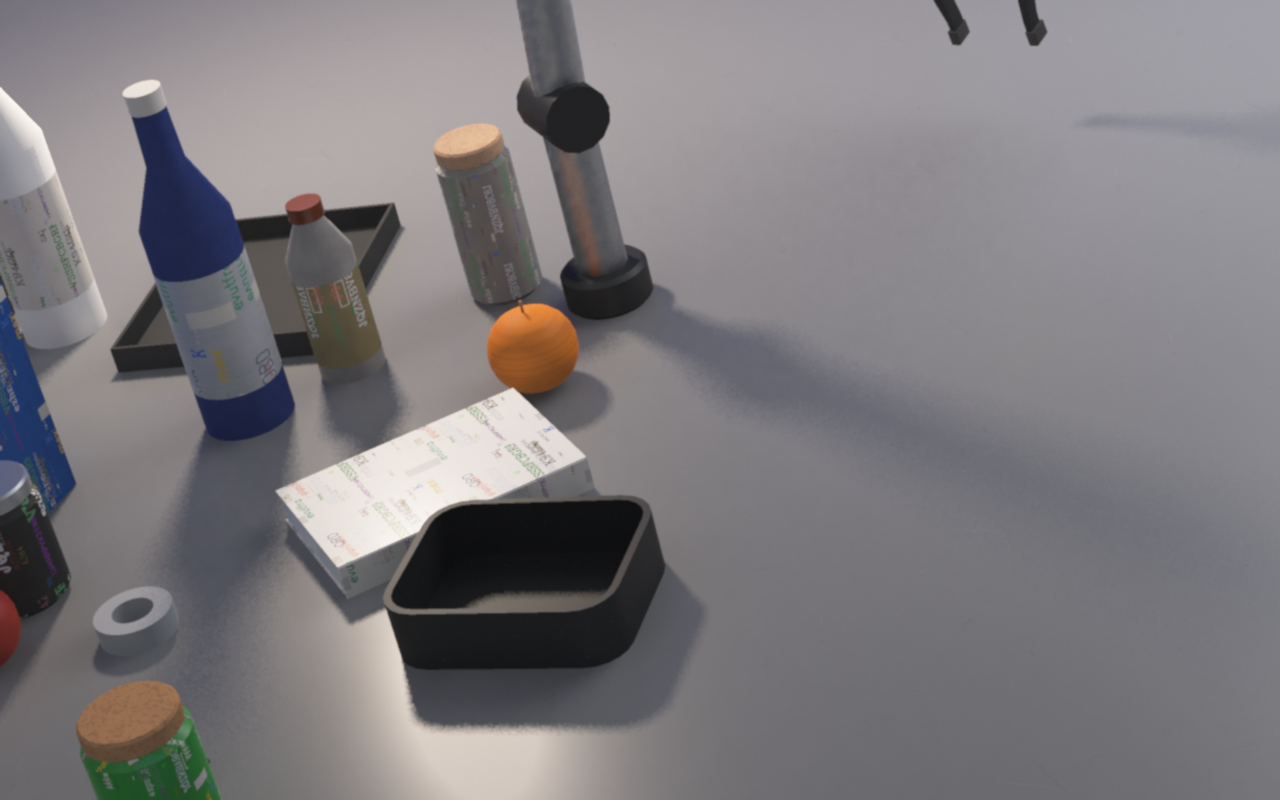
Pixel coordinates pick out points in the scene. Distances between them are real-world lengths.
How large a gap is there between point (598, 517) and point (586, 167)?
1.257 feet

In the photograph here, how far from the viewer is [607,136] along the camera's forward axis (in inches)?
104.62

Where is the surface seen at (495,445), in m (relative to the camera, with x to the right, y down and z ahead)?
(-0.110, 0.035, 2.153)

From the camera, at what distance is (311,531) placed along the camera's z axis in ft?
6.900

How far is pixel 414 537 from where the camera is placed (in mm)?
2070

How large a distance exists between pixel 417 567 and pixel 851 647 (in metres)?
0.331

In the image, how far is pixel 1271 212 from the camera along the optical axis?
88.98 inches

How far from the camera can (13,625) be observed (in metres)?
2.067

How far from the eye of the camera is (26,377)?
7.345 feet

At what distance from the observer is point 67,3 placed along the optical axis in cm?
329.8

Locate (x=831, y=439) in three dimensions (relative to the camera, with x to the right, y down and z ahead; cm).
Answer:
(14.3, 2.9, 211.0)

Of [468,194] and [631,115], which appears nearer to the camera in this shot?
[468,194]

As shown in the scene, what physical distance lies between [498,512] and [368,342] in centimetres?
34.5

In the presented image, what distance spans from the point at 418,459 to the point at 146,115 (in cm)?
34.0

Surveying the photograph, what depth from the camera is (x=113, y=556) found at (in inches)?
86.21

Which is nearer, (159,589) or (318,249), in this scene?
(159,589)

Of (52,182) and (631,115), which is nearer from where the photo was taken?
(52,182)

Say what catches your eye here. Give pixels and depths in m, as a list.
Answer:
- bottle [206, 283]: 2.234 m
